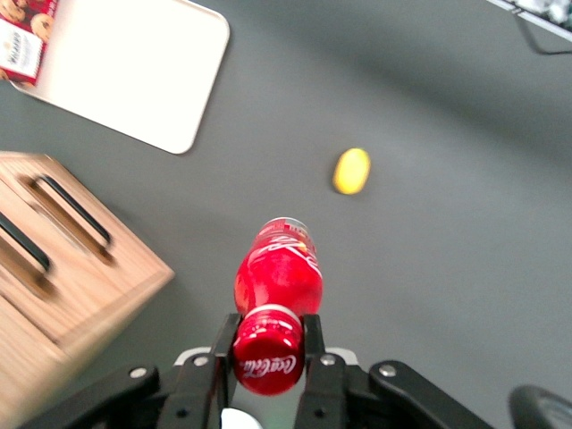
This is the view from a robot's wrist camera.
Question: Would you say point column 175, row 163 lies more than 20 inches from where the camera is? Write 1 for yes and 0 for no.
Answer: 1

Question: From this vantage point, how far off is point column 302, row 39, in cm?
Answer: 62.1 centimetres

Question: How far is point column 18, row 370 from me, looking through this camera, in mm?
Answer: 340 millimetres

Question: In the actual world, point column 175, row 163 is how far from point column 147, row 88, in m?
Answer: 0.146 metres

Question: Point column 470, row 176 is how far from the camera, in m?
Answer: 0.642 metres

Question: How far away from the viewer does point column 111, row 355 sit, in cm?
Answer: 73.3 centimetres

